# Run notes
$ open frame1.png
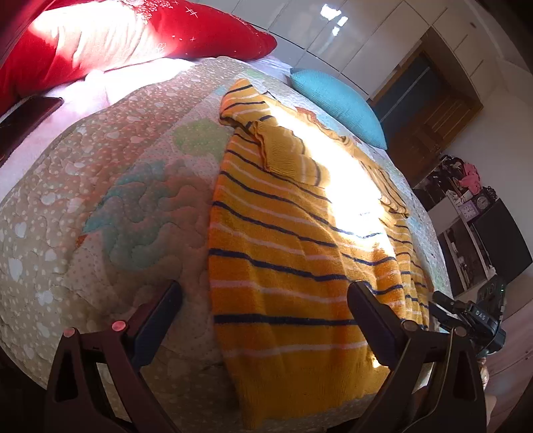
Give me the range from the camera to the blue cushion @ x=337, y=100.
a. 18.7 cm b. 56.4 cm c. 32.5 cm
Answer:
b
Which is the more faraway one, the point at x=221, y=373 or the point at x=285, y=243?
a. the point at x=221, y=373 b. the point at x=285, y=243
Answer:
b
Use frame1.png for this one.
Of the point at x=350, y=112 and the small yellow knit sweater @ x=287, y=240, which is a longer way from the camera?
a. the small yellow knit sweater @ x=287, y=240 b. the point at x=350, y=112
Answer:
b
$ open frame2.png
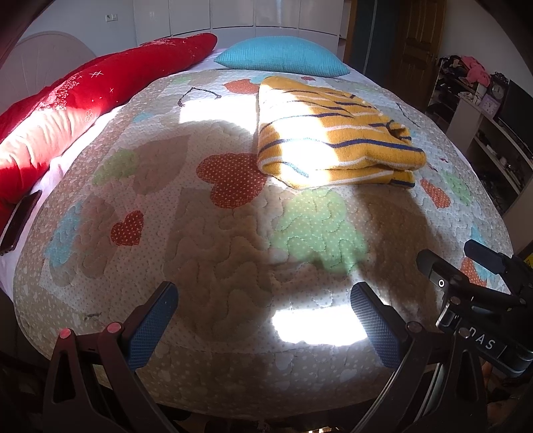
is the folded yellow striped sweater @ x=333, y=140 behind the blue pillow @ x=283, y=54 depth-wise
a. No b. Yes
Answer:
a
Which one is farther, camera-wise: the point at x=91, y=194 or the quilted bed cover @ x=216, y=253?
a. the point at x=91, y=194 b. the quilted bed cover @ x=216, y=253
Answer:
a
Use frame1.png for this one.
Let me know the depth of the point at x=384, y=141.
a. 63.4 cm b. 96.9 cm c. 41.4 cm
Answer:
a
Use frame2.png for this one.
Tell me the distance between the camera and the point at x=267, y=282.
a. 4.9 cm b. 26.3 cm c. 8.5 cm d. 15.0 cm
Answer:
d
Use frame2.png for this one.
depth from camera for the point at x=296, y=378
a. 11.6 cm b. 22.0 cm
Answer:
a
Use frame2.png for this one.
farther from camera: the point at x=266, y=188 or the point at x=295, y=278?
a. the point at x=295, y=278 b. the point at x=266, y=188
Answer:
b
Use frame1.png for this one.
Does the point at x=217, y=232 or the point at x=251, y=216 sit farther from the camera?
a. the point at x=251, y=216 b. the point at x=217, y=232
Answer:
a
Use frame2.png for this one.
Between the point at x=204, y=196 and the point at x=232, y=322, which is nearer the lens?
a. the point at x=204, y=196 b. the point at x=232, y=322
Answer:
b
